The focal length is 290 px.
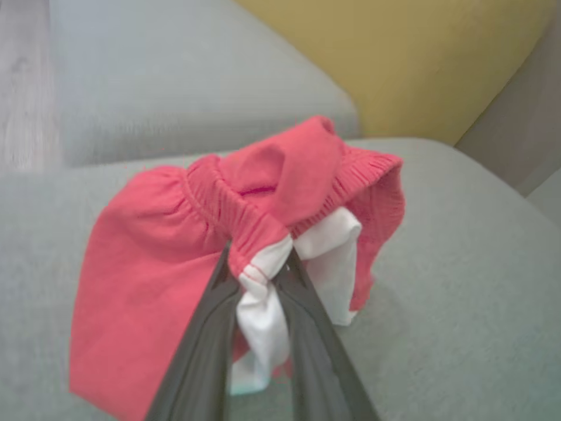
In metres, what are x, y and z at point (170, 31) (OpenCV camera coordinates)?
(-0.220, -0.361, 0.565)

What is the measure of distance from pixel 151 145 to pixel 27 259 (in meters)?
0.260

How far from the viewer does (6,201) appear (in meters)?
0.208

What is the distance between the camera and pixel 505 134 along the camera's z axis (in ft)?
2.400

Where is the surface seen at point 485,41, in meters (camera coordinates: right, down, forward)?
(0.373, -0.308, 0.544)

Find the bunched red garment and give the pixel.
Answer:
(147, 281)

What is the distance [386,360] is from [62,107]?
538mm

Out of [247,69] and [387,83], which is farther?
[387,83]

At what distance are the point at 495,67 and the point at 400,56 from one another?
202mm

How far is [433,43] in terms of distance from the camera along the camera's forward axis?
0.551 m

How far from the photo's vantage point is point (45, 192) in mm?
225

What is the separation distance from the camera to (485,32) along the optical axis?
0.528m

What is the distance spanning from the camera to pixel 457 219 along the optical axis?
0.357 m

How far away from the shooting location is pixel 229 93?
1.581 ft

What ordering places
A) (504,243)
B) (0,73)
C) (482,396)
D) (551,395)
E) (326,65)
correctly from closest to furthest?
(482,396), (551,395), (504,243), (326,65), (0,73)

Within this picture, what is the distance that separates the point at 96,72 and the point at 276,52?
15.42 inches

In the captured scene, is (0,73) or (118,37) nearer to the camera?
(118,37)

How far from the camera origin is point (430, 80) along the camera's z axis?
581 millimetres
